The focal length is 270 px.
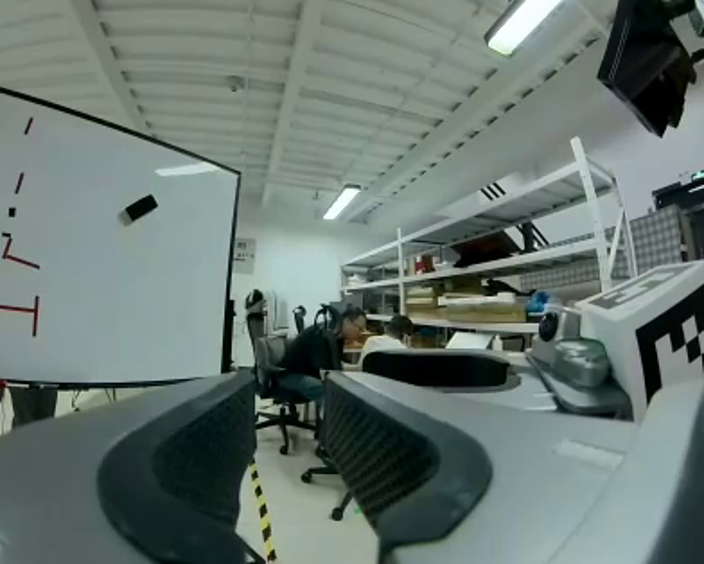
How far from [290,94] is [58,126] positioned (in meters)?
1.74

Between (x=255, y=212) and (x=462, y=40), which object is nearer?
(x=462, y=40)

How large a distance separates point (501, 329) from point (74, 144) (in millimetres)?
2429

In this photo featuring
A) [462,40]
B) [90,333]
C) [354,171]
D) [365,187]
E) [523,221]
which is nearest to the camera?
[90,333]

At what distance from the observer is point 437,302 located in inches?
99.40

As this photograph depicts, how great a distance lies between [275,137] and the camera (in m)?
2.42

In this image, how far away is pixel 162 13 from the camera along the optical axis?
94.4cm

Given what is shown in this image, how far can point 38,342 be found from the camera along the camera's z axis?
453mm

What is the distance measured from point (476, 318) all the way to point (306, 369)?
133.8 cm

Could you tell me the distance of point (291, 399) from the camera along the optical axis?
194.3cm

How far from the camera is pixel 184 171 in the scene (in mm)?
842

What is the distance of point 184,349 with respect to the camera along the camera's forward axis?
0.86 metres

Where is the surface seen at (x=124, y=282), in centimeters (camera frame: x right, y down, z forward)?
(-72.1, 2.4, 68.1)

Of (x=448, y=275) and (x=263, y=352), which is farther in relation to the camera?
(x=448, y=275)

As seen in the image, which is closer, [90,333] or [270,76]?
[90,333]

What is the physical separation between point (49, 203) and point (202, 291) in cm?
61.5

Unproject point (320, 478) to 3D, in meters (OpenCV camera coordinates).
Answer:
(-0.148, 1.322, 1.648)

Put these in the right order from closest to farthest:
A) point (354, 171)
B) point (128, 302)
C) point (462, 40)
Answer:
point (128, 302)
point (462, 40)
point (354, 171)

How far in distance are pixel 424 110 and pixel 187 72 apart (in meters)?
2.17

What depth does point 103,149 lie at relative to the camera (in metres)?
0.58

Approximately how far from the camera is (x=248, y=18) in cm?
117.7

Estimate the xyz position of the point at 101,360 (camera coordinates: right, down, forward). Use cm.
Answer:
(-75.4, 27.8, 61.3)

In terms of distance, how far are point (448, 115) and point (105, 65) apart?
3.05 m
